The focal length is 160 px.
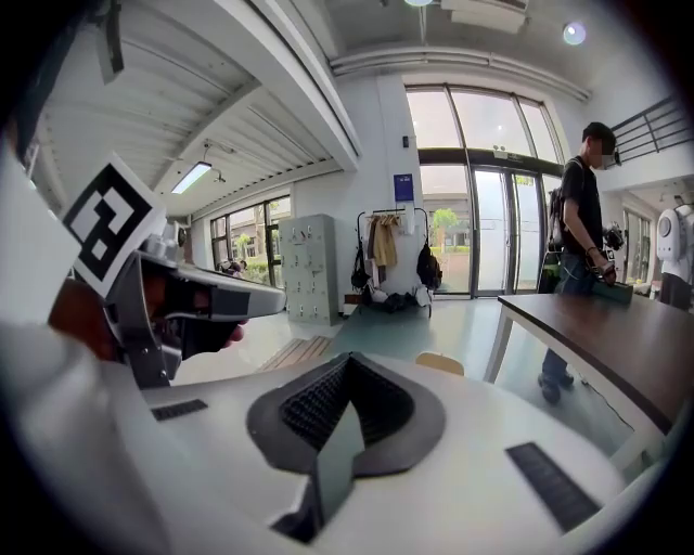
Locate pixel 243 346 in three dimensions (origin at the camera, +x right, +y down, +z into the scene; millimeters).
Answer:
(-1526, 1062, 2015)

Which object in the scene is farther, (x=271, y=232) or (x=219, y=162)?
(x=271, y=232)

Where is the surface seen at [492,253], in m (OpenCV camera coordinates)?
(2.643, -0.368, 2.422)

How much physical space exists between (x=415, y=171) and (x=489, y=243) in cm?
184.7

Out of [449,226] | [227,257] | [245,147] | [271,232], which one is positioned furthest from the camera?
[227,257]

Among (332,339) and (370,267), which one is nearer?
(332,339)

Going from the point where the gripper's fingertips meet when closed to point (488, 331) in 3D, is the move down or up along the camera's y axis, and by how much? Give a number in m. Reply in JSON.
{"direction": "down", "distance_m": 0.650}

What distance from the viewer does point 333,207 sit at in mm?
2846

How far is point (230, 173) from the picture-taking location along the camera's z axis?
2480mm

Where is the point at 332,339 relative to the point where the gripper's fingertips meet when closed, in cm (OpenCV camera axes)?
(-19.9, 78.2, 184.5)

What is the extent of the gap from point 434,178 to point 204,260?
6.850 metres

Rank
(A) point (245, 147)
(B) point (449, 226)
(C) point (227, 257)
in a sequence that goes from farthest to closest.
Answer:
(C) point (227, 257)
(B) point (449, 226)
(A) point (245, 147)

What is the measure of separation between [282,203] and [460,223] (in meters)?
3.728

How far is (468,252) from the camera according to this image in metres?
2.568

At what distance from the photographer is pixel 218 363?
5.142ft

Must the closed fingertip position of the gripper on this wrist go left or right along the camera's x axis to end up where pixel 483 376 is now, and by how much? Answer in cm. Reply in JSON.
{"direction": "right", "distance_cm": 109.0}

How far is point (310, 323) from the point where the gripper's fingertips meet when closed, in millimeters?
2928

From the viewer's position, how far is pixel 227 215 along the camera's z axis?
417.4cm

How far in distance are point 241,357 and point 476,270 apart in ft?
12.975

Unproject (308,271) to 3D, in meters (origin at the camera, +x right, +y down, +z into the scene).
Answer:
(-0.672, -0.027, 2.674)

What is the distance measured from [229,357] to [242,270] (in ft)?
9.759

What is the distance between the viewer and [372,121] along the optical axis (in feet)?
7.708

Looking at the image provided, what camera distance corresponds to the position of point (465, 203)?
7.979ft

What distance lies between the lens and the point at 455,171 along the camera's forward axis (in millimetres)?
2377

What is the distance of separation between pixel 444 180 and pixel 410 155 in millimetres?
763

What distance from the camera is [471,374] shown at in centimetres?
102.1

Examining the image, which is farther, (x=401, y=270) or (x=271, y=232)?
(x=271, y=232)
